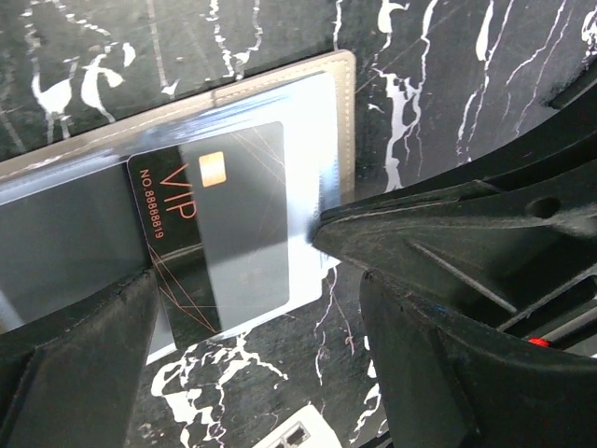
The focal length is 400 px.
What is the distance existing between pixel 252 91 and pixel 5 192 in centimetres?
8.4

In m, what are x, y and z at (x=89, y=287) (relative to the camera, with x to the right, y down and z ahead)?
(-0.071, 0.022, 0.131)

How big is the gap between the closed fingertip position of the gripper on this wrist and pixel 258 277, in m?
0.02

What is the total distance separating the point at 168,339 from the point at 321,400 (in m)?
0.16

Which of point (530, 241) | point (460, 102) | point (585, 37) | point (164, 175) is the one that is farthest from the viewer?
point (585, 37)

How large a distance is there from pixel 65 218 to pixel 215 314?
0.07 meters

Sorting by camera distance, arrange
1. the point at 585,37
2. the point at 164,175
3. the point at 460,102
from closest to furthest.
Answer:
1. the point at 164,175
2. the point at 460,102
3. the point at 585,37

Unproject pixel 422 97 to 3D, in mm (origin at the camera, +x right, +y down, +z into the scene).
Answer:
(59, -61, 200)

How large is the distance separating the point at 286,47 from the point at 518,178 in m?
0.10

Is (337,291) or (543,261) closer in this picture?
(543,261)

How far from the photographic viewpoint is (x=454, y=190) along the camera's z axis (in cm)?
15.5

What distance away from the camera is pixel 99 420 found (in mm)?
94

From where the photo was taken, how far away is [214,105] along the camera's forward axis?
0.14m

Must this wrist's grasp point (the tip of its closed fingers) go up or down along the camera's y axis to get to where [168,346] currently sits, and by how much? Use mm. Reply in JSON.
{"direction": "down", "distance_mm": 32}

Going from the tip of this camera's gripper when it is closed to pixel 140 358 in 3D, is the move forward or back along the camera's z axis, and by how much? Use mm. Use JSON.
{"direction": "back", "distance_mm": 23}

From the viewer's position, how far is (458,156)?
0.24m

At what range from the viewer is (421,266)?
0.543 ft

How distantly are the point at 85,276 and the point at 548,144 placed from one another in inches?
6.52

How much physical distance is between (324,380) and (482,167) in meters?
0.18

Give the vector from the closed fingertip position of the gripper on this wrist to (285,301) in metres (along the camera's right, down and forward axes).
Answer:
(0.009, 0.017, 0.040)

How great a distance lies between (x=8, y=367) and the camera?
0.06 metres

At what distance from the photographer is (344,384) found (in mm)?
294

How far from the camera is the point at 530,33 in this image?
0.23 metres

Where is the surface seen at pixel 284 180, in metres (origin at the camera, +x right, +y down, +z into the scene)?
(-0.006, -0.017, 0.156)

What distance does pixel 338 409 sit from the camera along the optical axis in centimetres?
30.9

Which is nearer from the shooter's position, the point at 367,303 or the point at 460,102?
the point at 367,303

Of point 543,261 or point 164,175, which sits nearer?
point 164,175
